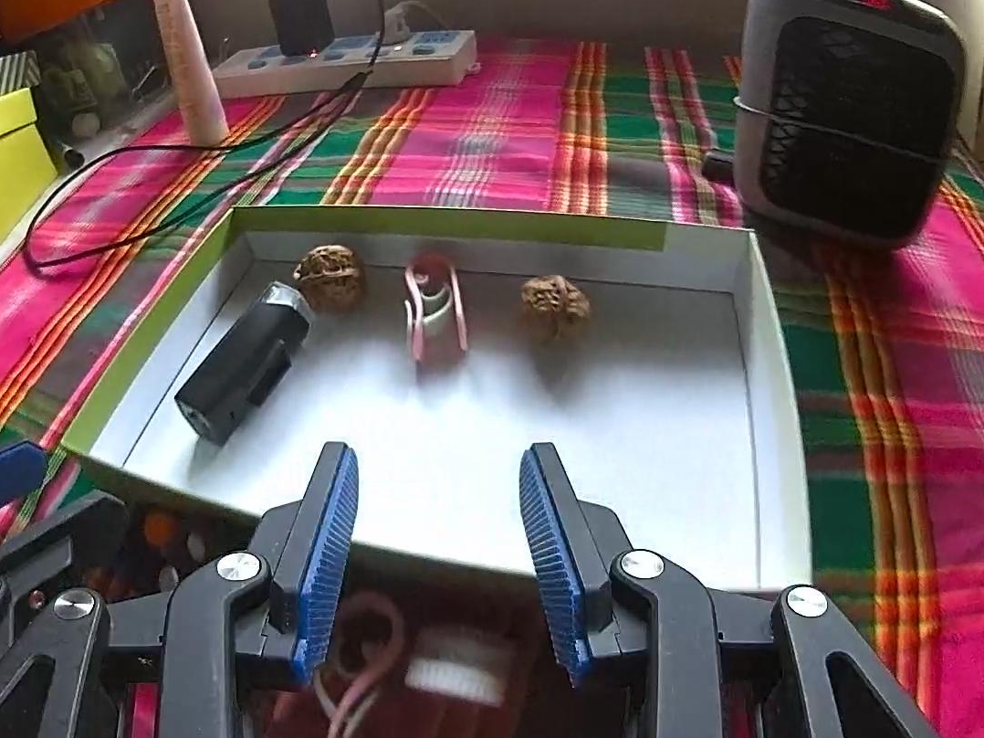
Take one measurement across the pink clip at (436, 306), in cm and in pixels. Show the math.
True span ≈ 2.2 cm
Endpoints: (406, 310), (462, 303)
Apparent span = sqrt((462 - 406)^2 + (310 - 303)^2) = 56 px
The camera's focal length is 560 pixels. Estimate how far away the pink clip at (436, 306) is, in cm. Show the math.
Distance from the camera = focal length * true span / apparent span = 560 * 2.2 / 56 = 22.0 cm
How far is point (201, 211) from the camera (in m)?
0.33
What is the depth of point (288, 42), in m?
0.45
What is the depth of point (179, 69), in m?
0.36
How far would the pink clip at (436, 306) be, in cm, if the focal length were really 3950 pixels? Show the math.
Distance from the camera = focal length * true span / apparent span = 3950 * 2.2 / 56 = 155.2 cm
